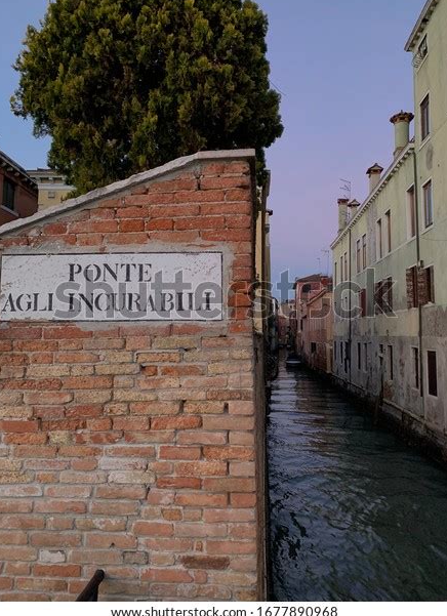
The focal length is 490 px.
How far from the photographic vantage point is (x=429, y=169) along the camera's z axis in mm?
13476

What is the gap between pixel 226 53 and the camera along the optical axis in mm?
8336

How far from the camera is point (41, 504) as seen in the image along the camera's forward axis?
2.72 meters

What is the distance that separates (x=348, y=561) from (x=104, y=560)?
6024mm

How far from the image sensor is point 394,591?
260 inches

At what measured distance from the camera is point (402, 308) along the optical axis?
1597cm

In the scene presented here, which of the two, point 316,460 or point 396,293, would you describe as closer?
point 316,460

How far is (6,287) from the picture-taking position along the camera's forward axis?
2879 millimetres

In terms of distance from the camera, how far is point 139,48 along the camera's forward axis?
313 inches

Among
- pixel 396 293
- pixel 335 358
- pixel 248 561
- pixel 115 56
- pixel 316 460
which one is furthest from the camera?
pixel 335 358

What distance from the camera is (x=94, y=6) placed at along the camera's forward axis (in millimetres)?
8155

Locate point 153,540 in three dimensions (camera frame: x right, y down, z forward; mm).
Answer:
(-375, 1243, 2641)

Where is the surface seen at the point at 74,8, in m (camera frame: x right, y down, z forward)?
(-2.55, -5.12, 8.40)

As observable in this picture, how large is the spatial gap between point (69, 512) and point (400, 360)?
14970 millimetres

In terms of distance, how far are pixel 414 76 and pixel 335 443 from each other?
1139 cm

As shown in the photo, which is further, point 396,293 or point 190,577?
point 396,293

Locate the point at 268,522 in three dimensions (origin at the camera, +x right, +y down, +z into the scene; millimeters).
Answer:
(700, 3364, 7758)

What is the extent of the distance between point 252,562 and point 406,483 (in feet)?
32.2

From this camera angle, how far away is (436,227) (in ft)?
42.1

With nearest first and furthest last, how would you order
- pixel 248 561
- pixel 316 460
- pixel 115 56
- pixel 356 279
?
pixel 248 561
pixel 115 56
pixel 316 460
pixel 356 279

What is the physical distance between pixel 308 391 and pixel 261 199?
24.0 m

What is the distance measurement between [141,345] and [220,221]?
2.75 ft

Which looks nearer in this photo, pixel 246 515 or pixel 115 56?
pixel 246 515
